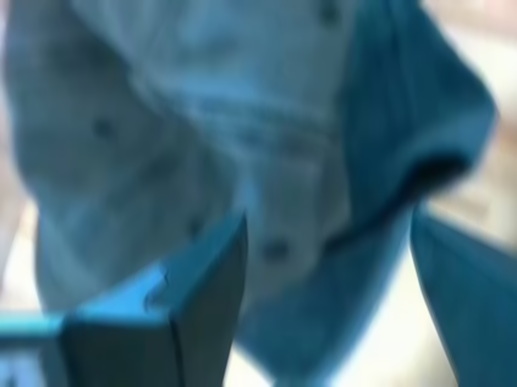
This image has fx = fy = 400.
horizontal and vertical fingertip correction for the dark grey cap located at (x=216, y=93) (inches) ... left 1.4, then up 1.4
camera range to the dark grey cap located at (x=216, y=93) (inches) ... 4.8
